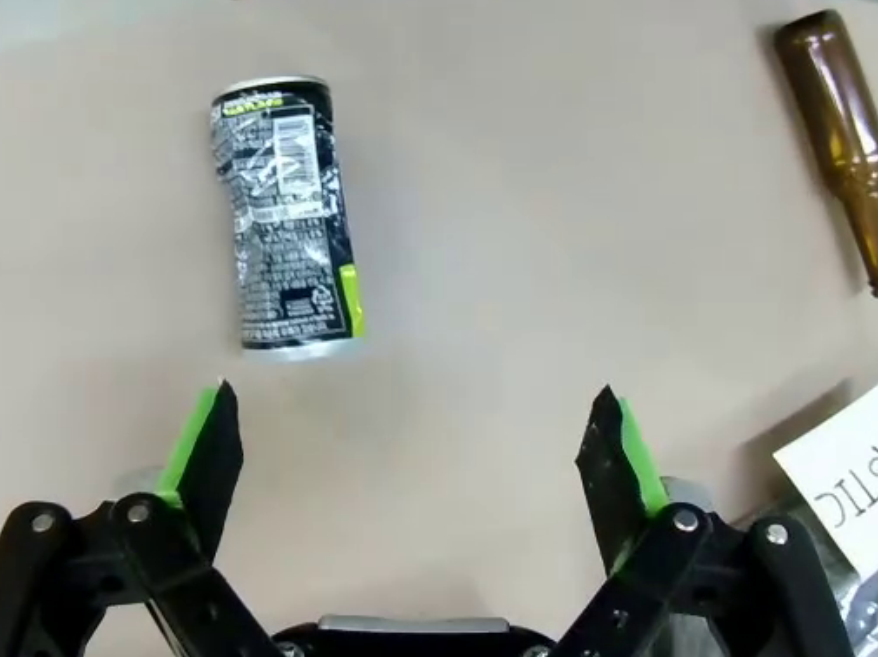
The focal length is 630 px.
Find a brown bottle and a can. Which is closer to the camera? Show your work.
Brown bottle: at (812, 46), depth ≈ 30.6 cm
Can: at (272, 124), depth ≈ 24.4 cm
Comparison: 24.4 < 30.6
Answer: can
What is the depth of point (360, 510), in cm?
28.5
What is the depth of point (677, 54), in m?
0.333
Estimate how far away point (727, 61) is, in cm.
34.0
